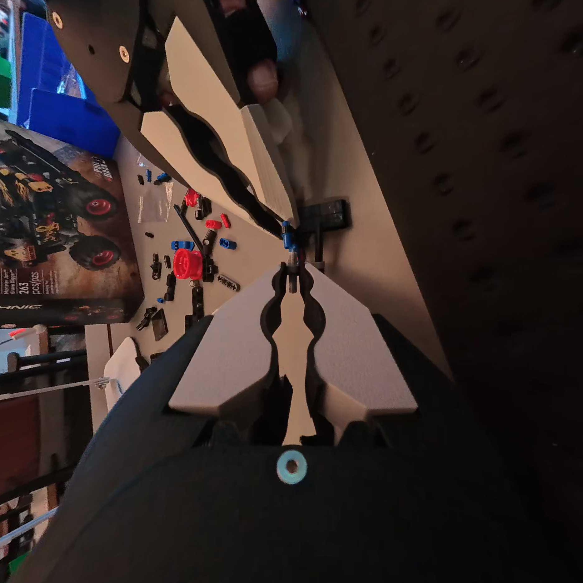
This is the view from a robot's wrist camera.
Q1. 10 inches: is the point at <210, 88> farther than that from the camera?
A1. No.

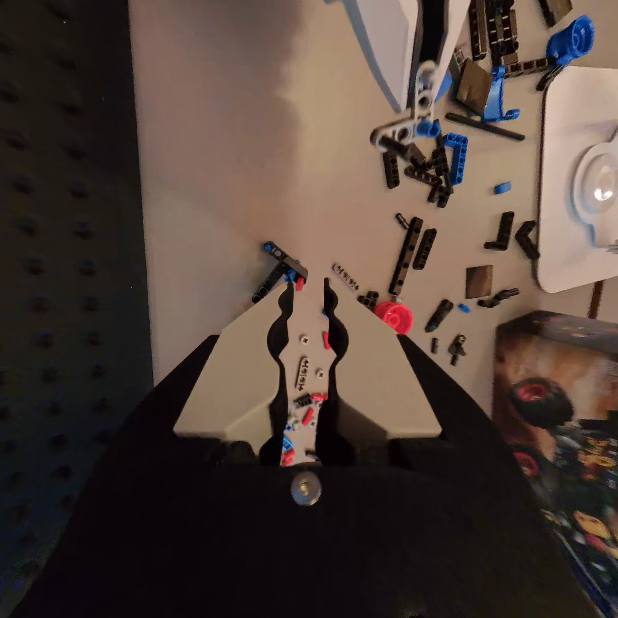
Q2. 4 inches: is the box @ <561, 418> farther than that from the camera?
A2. Yes.

